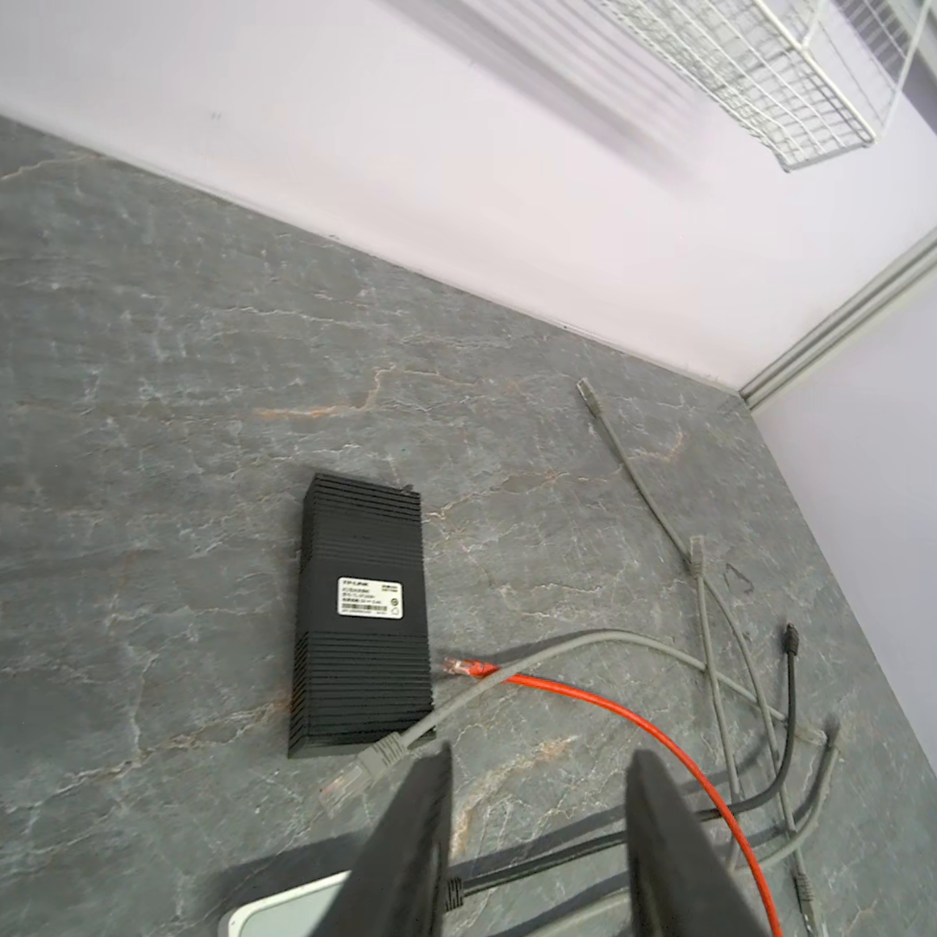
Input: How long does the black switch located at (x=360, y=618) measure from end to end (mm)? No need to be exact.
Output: Approximately 141 millimetres
